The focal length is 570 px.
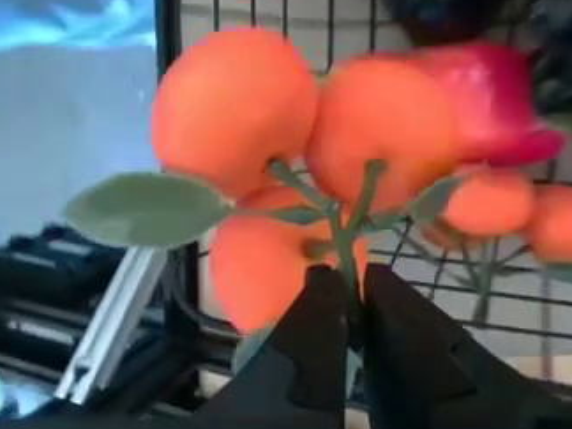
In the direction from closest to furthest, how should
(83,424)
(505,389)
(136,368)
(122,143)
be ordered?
(83,424) → (505,389) → (136,368) → (122,143)

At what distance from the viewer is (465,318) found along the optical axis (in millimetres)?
342

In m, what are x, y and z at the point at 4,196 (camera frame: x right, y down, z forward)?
(-0.801, -0.051, 1.623)

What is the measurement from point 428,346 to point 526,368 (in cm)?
30.4

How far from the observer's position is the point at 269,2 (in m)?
0.350

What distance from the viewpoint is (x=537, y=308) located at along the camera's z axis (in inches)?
12.91

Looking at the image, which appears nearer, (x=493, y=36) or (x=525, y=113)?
(x=525, y=113)

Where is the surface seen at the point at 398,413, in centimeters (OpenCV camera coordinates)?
(1.5, 2.6, 7.5)

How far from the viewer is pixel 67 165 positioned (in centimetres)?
151.1

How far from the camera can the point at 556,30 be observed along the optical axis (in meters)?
0.205

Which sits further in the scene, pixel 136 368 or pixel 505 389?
pixel 136 368

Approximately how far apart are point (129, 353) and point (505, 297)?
234 mm

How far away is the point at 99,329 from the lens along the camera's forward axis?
0.351 meters

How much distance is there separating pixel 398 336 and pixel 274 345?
0.016 m

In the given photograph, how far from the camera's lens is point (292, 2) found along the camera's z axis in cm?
34.5

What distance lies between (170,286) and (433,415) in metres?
0.349

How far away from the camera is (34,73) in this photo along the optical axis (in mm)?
1492

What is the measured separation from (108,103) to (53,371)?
1.113m

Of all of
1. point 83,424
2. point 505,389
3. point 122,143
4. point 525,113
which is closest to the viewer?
point 83,424

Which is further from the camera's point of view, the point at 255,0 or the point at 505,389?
the point at 255,0

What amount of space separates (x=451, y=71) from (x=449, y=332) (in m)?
0.212

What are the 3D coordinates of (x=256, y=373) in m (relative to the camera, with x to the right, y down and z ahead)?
(-0.003, 0.018, 0.064)

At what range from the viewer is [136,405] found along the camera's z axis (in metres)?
0.351
